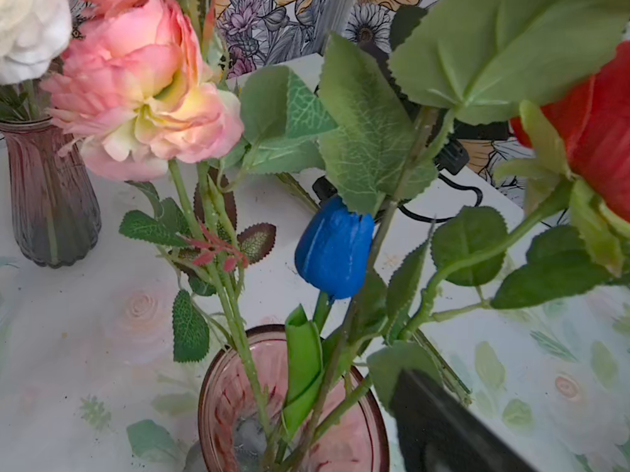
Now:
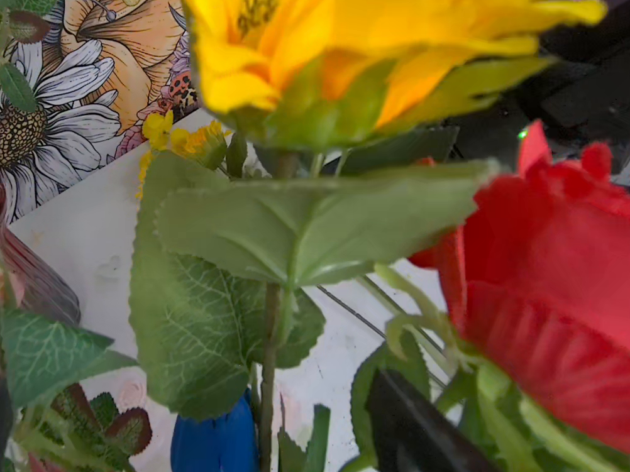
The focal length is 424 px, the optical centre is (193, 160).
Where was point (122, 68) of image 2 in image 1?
hidden
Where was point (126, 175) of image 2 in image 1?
hidden
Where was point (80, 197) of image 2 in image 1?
hidden
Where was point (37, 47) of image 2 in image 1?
out of view
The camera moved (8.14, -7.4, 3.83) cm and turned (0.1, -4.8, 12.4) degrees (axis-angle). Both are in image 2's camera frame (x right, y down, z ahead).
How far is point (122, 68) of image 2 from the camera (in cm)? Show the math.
Same point in image 1: hidden, so can't triangulate
Depth ≈ 64.4 cm
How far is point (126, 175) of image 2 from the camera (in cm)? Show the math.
Same point in image 1: hidden, so can't triangulate
Depth ≈ 68.0 cm
